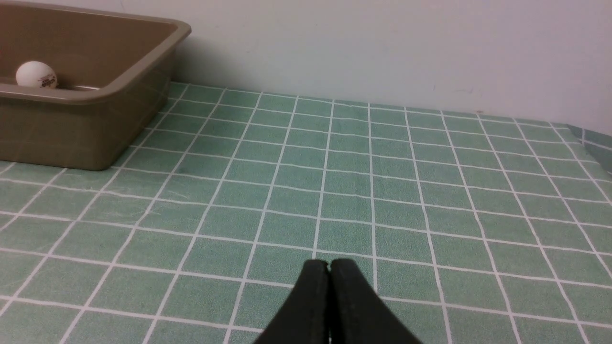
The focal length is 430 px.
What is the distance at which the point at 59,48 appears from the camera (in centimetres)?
52.5

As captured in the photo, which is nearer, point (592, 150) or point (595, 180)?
point (595, 180)

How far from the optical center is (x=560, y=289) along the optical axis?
1.098 feet

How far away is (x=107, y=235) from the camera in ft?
1.118

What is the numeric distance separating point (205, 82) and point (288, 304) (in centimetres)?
53.9

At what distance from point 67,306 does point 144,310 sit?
0.050 metres

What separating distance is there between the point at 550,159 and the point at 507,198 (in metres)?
0.114

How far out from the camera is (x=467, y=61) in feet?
1.784

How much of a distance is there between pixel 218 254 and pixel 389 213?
6.15 inches

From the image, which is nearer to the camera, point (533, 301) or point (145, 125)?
point (533, 301)

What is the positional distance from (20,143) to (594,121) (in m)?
0.662

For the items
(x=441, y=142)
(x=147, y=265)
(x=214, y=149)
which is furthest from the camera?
(x=441, y=142)

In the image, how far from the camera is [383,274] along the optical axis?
0.332 meters

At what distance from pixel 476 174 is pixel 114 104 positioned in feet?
1.175

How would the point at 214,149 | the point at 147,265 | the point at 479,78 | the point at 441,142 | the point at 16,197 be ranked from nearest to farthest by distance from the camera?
the point at 147,265 < the point at 16,197 < the point at 214,149 < the point at 441,142 < the point at 479,78

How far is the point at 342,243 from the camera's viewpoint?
0.355m

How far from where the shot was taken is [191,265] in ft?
1.058

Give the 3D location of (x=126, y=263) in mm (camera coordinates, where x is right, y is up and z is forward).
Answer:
(-138, -62, 319)

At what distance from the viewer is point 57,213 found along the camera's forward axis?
357 millimetres

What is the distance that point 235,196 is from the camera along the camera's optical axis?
1.296 ft

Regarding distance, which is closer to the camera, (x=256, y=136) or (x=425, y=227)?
(x=425, y=227)

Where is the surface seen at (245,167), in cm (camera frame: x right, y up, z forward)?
(-7.0, 1.3, 43.5)

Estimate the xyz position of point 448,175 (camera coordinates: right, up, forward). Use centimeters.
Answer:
(13.9, 0.5, 45.2)
